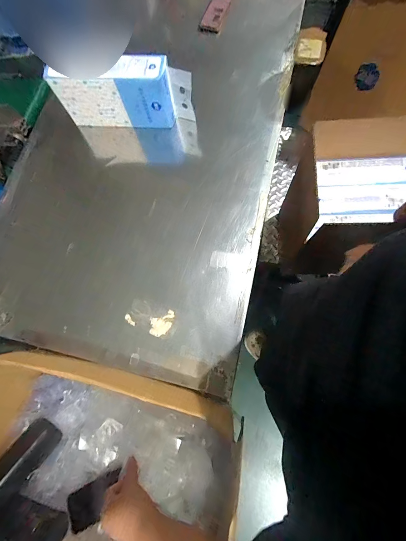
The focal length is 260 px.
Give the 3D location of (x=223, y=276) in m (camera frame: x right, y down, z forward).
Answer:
(0.053, 0.015, 0.658)

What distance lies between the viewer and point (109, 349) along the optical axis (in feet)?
2.065

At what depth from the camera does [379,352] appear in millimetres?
290

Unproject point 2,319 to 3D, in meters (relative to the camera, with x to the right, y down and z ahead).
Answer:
(-0.527, 0.128, 0.673)

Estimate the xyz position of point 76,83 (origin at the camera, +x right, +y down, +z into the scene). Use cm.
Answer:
(-33.3, -49.4, 67.4)

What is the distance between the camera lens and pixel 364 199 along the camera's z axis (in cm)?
70.4

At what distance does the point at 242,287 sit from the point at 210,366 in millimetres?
202

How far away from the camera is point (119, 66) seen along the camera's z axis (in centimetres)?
65.4

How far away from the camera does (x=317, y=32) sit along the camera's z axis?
1.525 m

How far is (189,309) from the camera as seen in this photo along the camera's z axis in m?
0.638

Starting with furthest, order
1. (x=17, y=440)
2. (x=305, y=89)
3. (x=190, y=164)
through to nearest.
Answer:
1. (x=305, y=89)
2. (x=190, y=164)
3. (x=17, y=440)

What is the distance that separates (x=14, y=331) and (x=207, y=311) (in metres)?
0.503

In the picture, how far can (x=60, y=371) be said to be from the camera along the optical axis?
20.77 inches

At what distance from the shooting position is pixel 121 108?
0.737 meters

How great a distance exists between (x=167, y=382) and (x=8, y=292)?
1.656 ft

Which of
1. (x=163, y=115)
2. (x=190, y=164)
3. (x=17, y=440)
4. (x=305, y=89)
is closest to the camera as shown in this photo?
(x=17, y=440)

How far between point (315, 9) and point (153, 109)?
4.980 ft

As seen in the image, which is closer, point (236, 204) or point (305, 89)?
point (236, 204)

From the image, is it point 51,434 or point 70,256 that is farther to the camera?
point 70,256

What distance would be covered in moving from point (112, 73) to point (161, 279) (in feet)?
1.774

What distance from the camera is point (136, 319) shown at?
2.103ft

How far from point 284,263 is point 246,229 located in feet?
1.220
